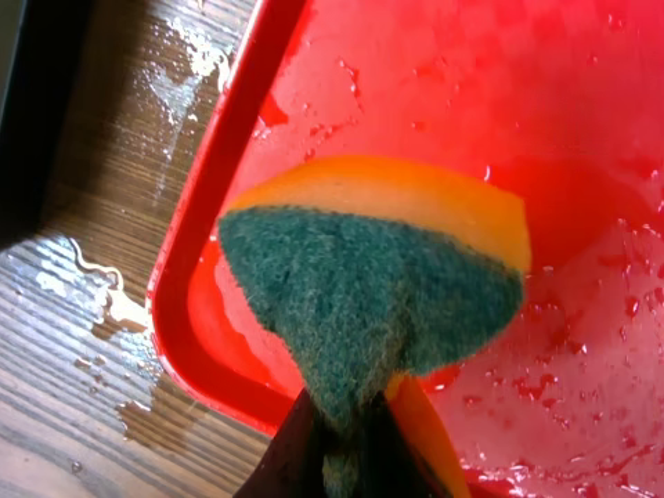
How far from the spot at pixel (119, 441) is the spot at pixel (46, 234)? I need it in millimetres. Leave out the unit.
115

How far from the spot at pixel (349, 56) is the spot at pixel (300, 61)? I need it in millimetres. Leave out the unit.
21

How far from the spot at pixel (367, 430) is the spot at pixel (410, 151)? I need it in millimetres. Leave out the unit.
142

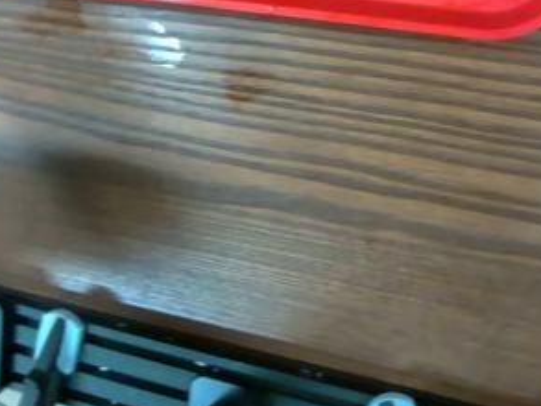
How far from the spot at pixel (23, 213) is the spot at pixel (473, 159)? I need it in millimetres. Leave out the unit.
278

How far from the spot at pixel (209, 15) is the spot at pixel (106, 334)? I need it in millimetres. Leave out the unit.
198

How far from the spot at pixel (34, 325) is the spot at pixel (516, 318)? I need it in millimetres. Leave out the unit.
283

